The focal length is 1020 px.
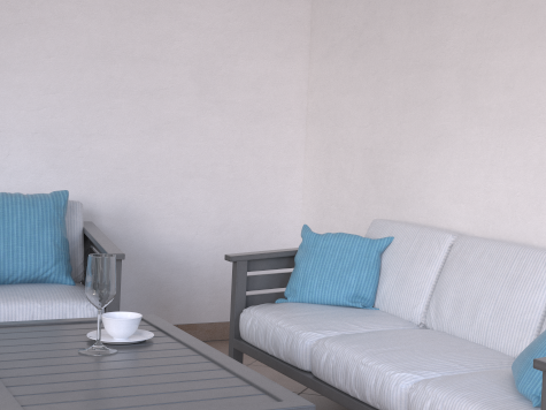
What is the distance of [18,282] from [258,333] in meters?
1.13

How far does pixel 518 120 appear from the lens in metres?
3.94

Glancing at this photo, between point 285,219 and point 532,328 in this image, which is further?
point 285,219

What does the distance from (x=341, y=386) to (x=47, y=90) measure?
234cm

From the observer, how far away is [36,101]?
199 inches

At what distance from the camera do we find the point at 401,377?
3251mm

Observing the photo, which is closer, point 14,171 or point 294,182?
point 14,171

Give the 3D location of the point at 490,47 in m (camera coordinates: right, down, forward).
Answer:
(0.89, -0.65, 4.11)

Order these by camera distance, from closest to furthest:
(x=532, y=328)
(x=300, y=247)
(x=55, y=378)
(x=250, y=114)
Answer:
(x=55, y=378), (x=532, y=328), (x=300, y=247), (x=250, y=114)

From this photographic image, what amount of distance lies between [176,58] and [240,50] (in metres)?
0.36

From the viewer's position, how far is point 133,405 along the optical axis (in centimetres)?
252

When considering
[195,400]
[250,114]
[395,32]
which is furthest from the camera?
[250,114]

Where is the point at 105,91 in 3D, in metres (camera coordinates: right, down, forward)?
(-0.83, -0.57, 5.18)

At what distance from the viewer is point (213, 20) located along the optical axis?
212 inches

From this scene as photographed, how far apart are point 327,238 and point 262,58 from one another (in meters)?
1.48

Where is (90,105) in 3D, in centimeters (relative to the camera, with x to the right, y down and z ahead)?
(-90, -50, 516)

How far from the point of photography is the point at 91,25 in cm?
513

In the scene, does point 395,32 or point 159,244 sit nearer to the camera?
point 395,32

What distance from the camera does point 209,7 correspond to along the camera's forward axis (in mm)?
5368

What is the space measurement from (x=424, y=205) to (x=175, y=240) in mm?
1470

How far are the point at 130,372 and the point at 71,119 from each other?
252cm

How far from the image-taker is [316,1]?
5.55 metres

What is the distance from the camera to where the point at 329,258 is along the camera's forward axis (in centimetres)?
436
